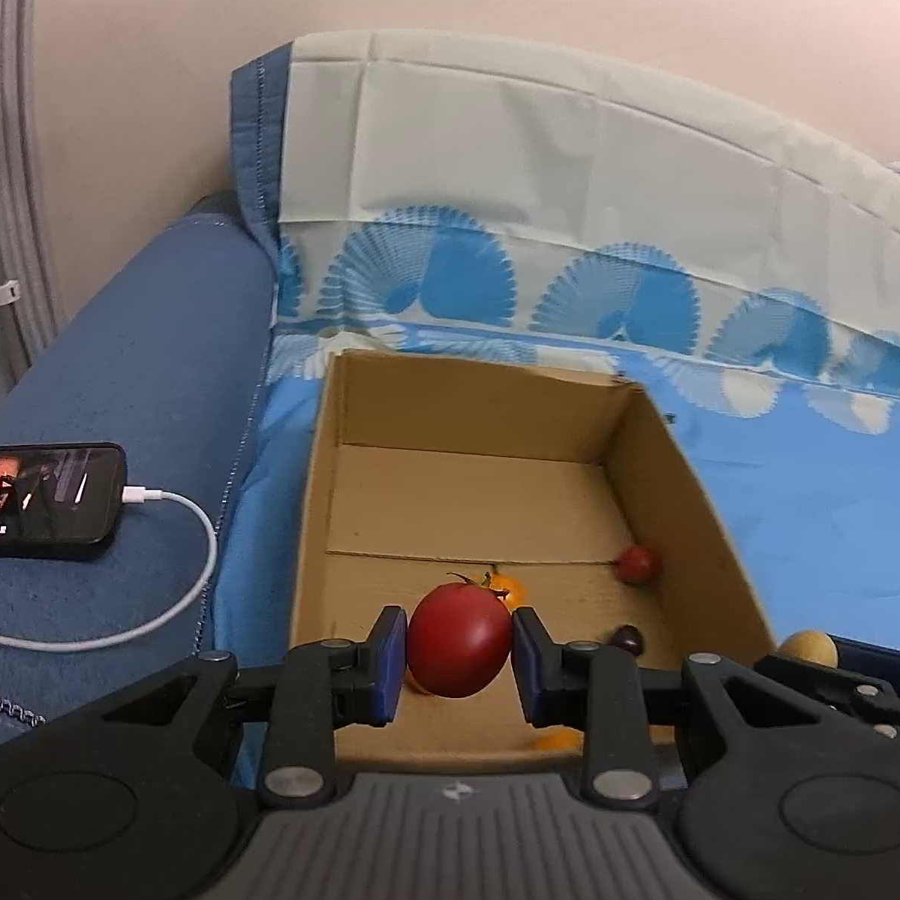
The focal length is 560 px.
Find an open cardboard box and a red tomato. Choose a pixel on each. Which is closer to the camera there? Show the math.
Open cardboard box: at (357, 427), depth ≈ 51.3 cm
Red tomato: at (460, 642), depth ≈ 14.0 cm
Comparison: 14.0 < 51.3
Answer: red tomato
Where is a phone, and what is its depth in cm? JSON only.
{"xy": [4, 500], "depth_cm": 23.1}
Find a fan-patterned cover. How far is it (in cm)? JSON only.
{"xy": [552, 232], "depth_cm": 69.5}
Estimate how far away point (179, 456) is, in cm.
34.8
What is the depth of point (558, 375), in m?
0.498
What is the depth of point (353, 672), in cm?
10.5
